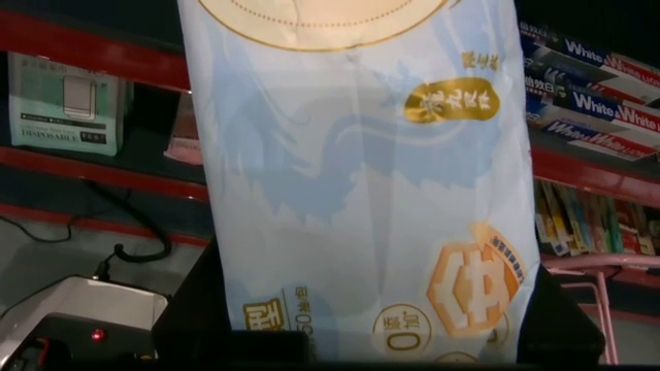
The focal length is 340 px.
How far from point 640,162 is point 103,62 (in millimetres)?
632

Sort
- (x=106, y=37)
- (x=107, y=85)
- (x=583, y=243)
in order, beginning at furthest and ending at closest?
(x=583, y=243) > (x=107, y=85) > (x=106, y=37)

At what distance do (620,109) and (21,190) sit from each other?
4.388 feet

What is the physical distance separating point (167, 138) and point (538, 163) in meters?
0.665

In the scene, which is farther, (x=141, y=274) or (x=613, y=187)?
(x=141, y=274)

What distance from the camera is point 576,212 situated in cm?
87.0

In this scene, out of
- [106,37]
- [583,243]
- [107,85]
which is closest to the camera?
[106,37]

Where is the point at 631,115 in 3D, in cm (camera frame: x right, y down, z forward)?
(34.0, -7.8, 37.6)

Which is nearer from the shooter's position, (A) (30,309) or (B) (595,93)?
(B) (595,93)

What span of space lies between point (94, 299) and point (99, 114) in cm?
52.6

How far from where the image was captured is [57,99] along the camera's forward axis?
2.103 ft

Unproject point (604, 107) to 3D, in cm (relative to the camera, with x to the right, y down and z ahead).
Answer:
(30.5, -8.5, 36.9)

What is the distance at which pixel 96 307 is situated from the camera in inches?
34.50

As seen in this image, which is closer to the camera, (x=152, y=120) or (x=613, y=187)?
(x=613, y=187)

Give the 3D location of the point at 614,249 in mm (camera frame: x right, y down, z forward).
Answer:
(757, 169, 889)

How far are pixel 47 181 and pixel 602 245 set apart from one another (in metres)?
1.534

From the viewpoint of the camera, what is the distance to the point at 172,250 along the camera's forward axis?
1122 mm

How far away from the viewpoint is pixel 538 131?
15.79 inches

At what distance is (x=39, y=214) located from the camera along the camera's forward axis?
1.027 metres

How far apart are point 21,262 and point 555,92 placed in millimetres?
1396

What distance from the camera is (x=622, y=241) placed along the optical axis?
0.918 meters

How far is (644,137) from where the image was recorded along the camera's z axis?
0.389m

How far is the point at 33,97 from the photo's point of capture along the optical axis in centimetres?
63.7
